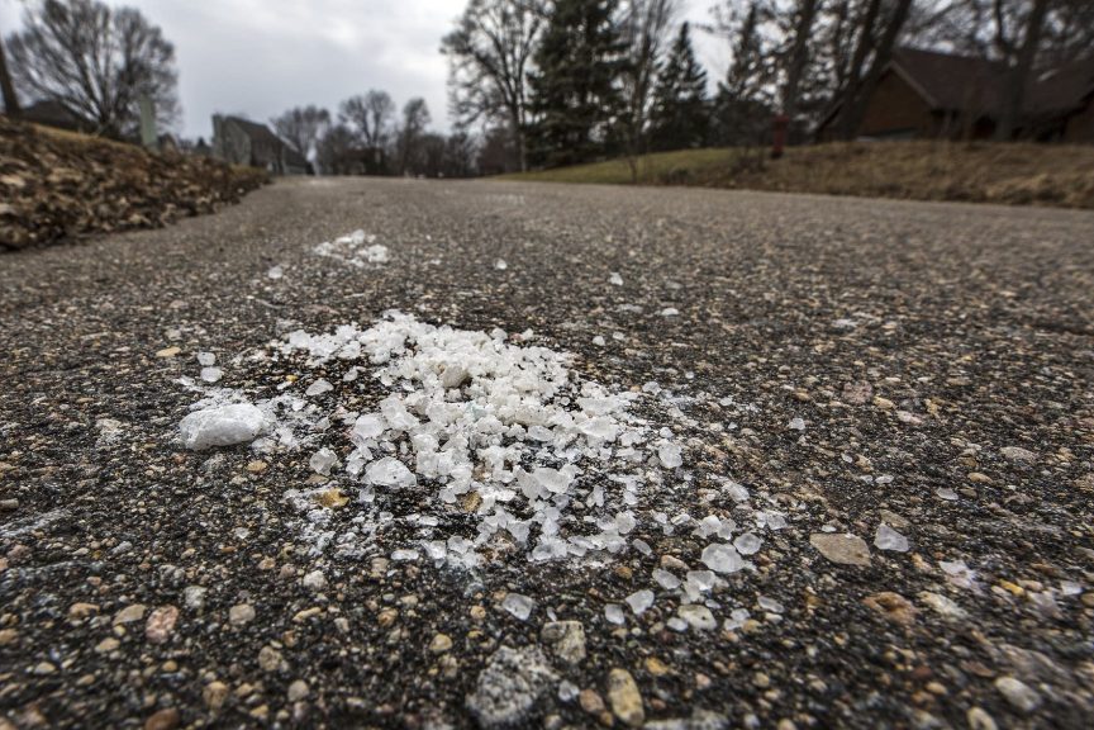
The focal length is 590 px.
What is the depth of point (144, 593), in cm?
19.4
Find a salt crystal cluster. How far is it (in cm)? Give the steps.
Location: (480, 453)
Endpoints: (190, 384), (781, 525)
Apparent span = √((781 - 190)² + (525 - 384)²) = 608 px
True span ≈ 22.0 cm
Distance from the camera = focal length · true span / apparent span = 590 · 22.0 / 608 = 21.3 cm
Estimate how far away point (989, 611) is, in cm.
19.3
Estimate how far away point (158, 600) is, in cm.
19.3
